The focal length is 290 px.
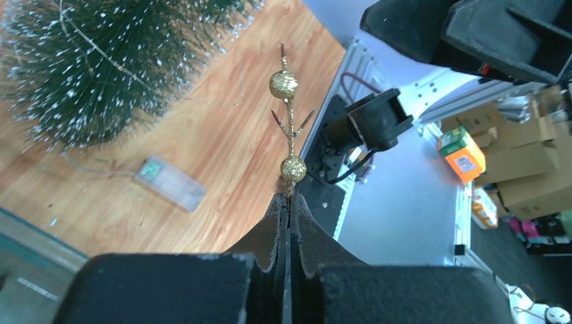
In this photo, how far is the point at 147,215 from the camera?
0.329 meters

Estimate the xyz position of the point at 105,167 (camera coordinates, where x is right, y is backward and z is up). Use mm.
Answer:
(-203, -316, -2)

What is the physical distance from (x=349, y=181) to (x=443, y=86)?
8.83 inches

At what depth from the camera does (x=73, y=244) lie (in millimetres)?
282

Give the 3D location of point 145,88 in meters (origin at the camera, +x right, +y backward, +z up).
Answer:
(-0.097, -0.193, 0.051)

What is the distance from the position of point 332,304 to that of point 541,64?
0.653 ft

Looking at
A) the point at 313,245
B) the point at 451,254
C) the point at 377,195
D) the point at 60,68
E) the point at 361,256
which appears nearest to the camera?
the point at 313,245

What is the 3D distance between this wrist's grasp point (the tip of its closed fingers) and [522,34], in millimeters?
151

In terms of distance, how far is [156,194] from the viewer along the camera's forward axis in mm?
341

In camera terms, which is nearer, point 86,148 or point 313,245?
point 313,245

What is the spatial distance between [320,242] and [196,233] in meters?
0.306

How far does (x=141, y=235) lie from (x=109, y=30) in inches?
9.12

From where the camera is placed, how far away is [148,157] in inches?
13.59

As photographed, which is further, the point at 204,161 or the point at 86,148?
the point at 204,161

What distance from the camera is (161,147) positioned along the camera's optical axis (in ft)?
1.178

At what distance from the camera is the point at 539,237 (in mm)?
3213

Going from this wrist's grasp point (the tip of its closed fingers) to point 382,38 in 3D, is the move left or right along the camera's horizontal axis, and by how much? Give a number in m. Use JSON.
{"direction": "right", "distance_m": 0.063}

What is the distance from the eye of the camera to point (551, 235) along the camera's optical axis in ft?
10.316

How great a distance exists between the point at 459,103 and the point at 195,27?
28.79 inches

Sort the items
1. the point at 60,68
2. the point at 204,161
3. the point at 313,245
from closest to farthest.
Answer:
the point at 313,245 → the point at 60,68 → the point at 204,161

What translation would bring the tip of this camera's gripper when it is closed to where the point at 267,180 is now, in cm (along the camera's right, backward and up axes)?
(-3.5, -29.5, -0.6)

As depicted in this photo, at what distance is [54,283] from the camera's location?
26.7 centimetres

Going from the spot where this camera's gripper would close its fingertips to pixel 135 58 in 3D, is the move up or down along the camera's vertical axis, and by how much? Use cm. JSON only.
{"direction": "up", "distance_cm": 8.1}

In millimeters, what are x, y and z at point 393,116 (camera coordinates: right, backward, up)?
(153, -436, 72)

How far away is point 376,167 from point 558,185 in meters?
2.913

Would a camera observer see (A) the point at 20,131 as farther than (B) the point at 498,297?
Yes

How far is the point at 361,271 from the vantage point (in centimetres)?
3.3
